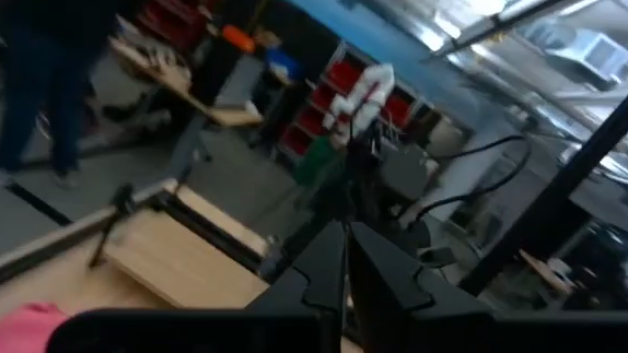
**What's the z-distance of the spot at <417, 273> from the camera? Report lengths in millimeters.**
Looks like 70 millimeters.

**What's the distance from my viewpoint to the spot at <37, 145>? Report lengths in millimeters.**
About 2243 millimeters from the camera.

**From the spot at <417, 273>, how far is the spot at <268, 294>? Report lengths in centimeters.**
It's about 2.9 centimeters.

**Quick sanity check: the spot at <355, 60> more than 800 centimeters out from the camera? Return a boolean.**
False

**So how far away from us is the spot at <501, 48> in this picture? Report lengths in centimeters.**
Depth: 426.0 centimeters.

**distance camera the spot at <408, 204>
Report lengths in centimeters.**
Depth: 43.2 centimeters.

